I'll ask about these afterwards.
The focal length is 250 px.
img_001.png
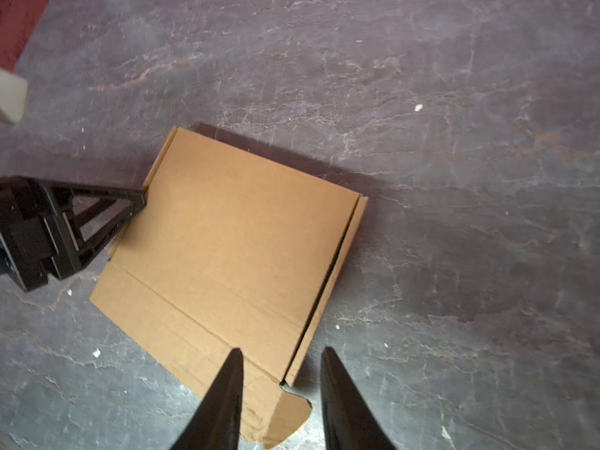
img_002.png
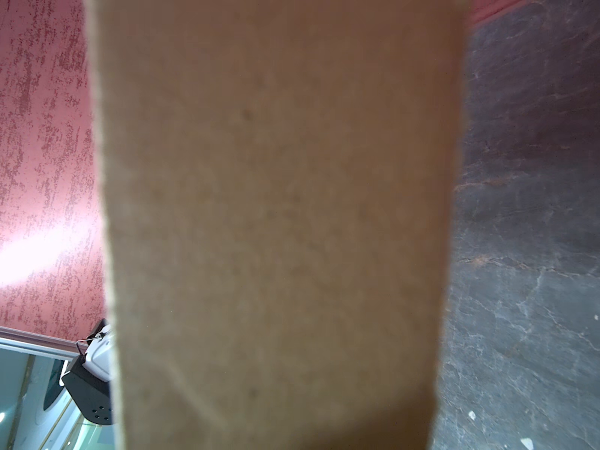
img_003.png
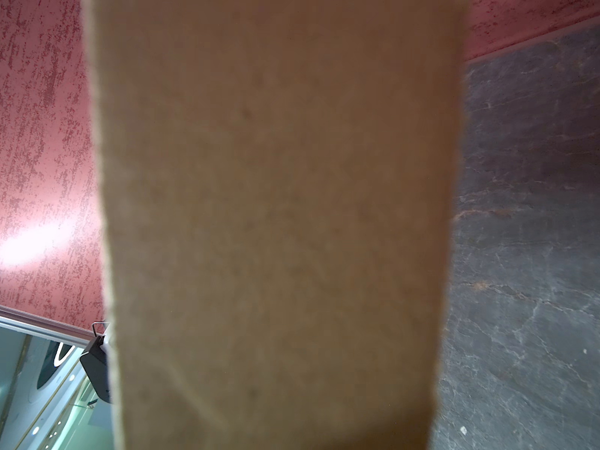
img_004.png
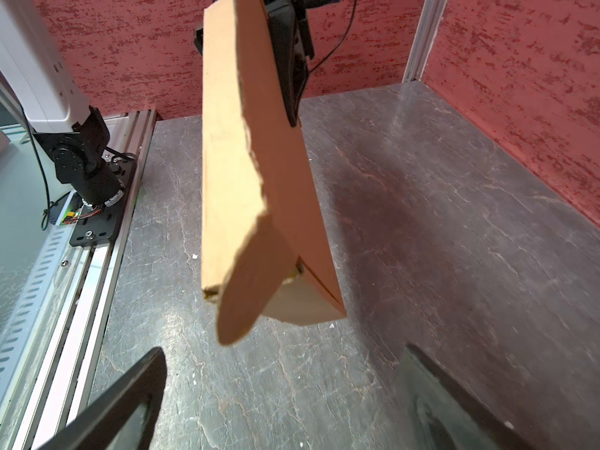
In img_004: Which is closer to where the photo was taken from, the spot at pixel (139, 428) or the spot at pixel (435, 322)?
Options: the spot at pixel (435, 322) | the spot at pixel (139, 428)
the spot at pixel (139, 428)
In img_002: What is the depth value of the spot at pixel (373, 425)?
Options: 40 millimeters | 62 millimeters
62 millimeters
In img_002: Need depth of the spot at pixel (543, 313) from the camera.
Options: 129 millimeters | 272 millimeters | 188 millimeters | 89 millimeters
272 millimeters
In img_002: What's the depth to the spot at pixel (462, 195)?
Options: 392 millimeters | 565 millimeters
392 millimeters
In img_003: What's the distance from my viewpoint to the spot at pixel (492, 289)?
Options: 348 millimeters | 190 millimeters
348 millimeters
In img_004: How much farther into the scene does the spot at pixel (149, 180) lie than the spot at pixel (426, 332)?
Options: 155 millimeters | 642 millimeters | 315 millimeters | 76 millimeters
155 millimeters
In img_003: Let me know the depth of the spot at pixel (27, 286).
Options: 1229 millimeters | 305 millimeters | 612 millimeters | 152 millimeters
612 millimeters
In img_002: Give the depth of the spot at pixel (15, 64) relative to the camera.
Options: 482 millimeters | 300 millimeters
482 millimeters
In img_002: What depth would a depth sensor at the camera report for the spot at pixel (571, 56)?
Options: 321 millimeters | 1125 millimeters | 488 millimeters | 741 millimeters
321 millimeters
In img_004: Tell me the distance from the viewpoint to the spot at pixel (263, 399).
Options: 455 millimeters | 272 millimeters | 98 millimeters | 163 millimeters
272 millimeters
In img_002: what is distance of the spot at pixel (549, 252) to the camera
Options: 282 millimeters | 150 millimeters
282 millimeters
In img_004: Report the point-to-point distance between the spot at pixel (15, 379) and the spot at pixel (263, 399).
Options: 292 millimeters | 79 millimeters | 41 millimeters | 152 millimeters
292 millimeters
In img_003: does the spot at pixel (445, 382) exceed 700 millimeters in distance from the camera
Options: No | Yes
No
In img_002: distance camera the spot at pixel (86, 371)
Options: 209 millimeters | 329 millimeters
329 millimeters
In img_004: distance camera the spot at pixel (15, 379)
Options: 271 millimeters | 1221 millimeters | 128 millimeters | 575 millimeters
271 millimeters
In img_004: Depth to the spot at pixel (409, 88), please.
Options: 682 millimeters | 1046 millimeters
682 millimeters
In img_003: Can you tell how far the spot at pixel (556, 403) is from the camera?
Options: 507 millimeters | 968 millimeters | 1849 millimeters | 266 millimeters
266 millimeters
